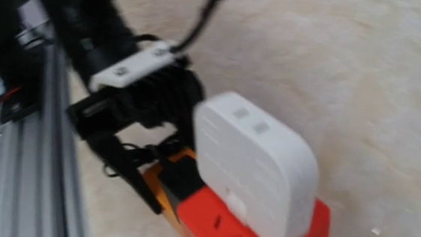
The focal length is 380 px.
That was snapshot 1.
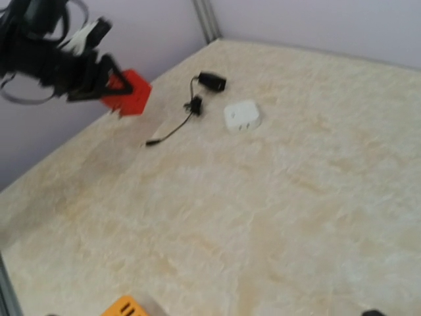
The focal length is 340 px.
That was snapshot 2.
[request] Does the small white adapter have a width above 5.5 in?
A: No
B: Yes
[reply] A
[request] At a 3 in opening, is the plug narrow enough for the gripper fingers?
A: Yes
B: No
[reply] A
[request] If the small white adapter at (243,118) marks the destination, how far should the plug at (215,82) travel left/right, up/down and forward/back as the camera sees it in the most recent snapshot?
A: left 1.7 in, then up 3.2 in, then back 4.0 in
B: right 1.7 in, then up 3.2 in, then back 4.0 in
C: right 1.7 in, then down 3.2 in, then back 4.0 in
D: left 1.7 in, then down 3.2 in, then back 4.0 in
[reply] C
